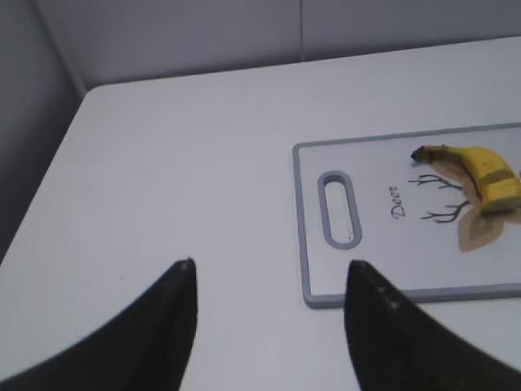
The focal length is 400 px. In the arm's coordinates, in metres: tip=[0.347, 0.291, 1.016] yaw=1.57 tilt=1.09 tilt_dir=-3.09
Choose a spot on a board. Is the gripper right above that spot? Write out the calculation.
Board: pixel (308, 245)
Going straight down, the gripper lands: below the image
Error right in the image ≈ 0.021 m
Error up in the image ≈ 0.178 m
Image right, in the arm's axes = (cos(yaw), sin(yaw)) = (cos(1.57), sin(1.57)) = (0.001, 1.000)
Image up, in the arm's axes = (-sin(yaw), cos(yaw)) = (-1.000, 0.001)
Move = error right · image right + error up · image up = 0.021 · (0.001, 1.000) + 0.178 · (-1.000, 0.001) = (-0.178, 0.021) m
Target = tip + move = (0.347, 0.291) + (-0.178, 0.021) = (0.169, 0.312) m
Distance to move = √((-0.178)² + 0.021²) = 0.179 m
Lined up (within 0.02 m)? 0.179 ≥ 0.02, so no
